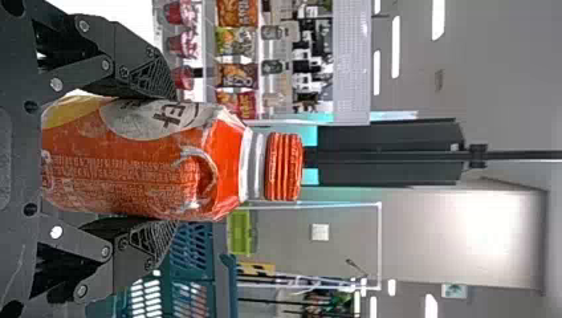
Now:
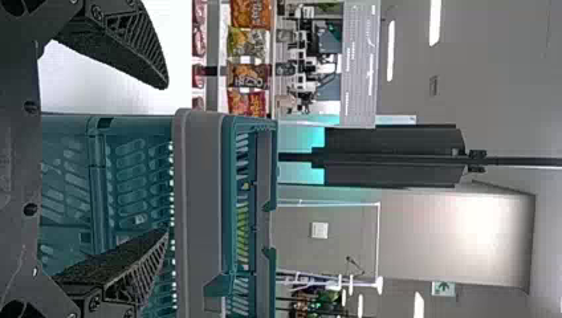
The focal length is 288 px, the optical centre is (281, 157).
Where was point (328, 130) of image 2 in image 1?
[321, 128]
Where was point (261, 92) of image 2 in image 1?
[251, 91]
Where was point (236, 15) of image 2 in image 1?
[223, 14]
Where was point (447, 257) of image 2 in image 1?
[454, 258]
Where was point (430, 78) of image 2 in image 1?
[435, 73]
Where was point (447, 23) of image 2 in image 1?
[450, 15]
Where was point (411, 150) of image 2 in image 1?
[407, 146]
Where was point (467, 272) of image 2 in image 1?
[475, 273]
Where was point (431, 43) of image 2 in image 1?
[434, 37]
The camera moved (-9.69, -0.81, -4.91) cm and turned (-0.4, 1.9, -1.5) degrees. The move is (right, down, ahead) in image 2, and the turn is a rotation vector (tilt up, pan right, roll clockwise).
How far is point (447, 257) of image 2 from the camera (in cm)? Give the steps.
Match in image 1: (454, 258)
Lens distortion: small
Corrected for the turn = (454, 258) rotated by (0.4, -1.9, 1.5) degrees = (438, 258)
Parallax in x = 438 - 447 = -9 px, too small to triangulate
Depth ≈ 217.8 cm
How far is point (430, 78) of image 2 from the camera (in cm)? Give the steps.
Match in image 1: (435, 73)
Lens distortion: small
Corrected for the turn = (435, 73) rotated by (0.4, -1.9, 1.5) degrees = (425, 76)
Parallax in x = 425 - 430 = -5 px, too small to triangulate
Depth ≈ 390.3 cm
